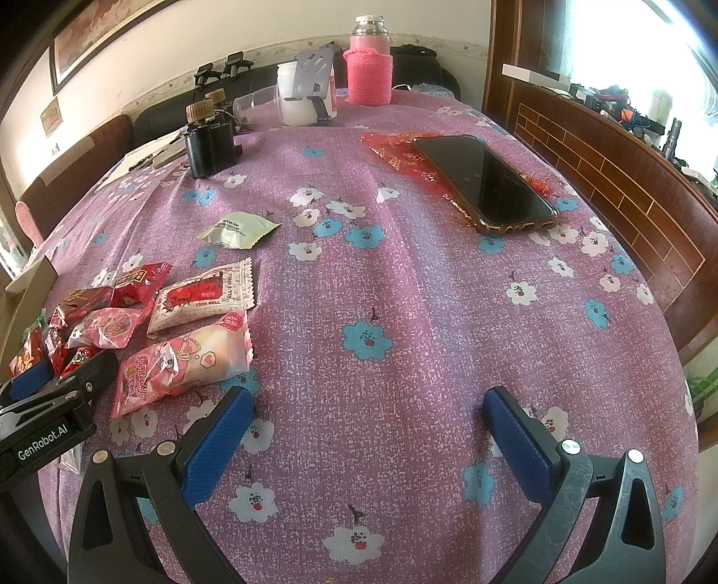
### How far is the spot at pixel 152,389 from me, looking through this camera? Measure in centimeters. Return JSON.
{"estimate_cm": 9.9}

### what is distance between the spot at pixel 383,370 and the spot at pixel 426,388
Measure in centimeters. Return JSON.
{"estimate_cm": 2.0}

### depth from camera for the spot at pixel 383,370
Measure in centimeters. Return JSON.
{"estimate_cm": 11.9}

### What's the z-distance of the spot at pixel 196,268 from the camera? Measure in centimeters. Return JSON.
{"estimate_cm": 16.6}

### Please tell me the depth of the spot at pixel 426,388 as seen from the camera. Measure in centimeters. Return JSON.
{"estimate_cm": 11.2}

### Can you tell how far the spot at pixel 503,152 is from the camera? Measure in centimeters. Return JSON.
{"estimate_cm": 23.6}

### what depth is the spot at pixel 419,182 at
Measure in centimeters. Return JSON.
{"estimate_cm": 20.8}

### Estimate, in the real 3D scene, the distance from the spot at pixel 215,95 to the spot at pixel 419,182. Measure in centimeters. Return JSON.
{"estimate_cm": 39.0}

